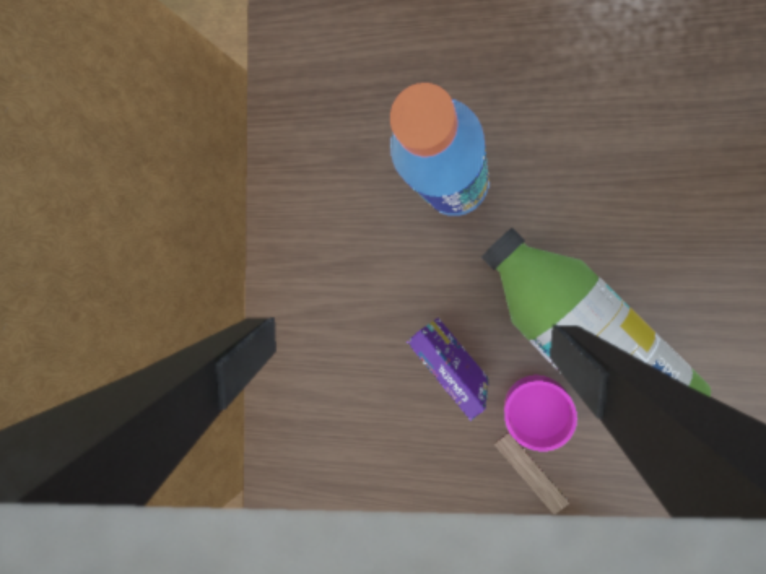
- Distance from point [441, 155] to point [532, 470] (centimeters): 24.7
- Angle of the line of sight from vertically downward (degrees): 16
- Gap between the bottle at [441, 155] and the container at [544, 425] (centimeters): 13.4
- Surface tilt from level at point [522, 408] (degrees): 0
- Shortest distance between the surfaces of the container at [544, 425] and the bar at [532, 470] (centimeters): 0.4
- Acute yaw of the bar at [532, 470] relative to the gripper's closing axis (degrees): 47
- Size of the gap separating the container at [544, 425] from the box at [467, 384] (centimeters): 1.7
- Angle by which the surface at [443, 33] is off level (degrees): 0
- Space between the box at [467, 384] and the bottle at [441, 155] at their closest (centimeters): 8.1
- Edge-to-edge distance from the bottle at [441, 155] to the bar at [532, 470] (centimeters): 17.2
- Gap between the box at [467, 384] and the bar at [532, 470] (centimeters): 4.0
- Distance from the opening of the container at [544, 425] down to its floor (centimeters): 1.7
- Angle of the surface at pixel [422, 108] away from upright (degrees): 90
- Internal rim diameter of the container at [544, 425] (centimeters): 4.5
